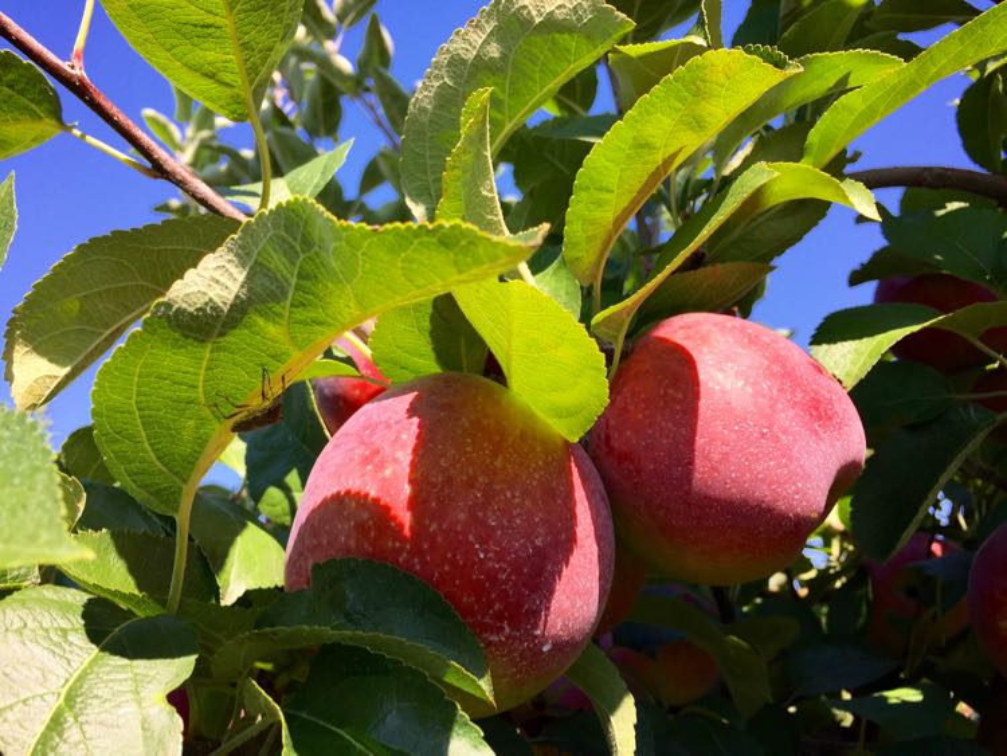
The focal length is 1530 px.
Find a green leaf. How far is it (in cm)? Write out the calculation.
Position in the image: (262, 332)
Edge pixels: (101, 441), (467, 227)
Apparent span = sqrt((467 - 101)^2 + (441 - 227)^2) = 424 px
Actual span: about 8.3 cm
Depth = focal length * actual span / apparent span = 1530 * 8.3 / 424 = 30.0 cm
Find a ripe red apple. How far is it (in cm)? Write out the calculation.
Position in the image: (469, 518)
Edge pixels: (345, 424), (598, 618)
Apparent span = sqrt((598 - 345)^2 + (618 - 424)^2) = 319 px
Actual span: about 7.0 cm
Depth = focal length * actual span / apparent span = 1530 * 7.0 / 319 = 33.6 cm
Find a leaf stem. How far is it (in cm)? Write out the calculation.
Position in the image: (112, 152)
Edge pixels: (66, 128), (159, 177)
Apparent span = sqrt((159 - 66)^2 + (177 - 128)^2) = 105 px
Actual span: about 2.7 cm
Depth = focal length * actual span / apparent span = 1530 * 2.7 / 105 = 39.3 cm
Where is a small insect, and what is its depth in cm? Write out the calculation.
Position in the image: (261, 408)
Edge pixels: (232, 430), (285, 384)
Apparent span = sqrt((285 - 232)^2 + (430 - 384)^2) = 70 px
Actual span: about 1.5 cm
Depth = focal length * actual span / apparent span = 1530 * 1.5 / 70 = 32.8 cm
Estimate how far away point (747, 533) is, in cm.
36.8
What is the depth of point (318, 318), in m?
0.30
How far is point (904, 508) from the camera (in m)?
0.46
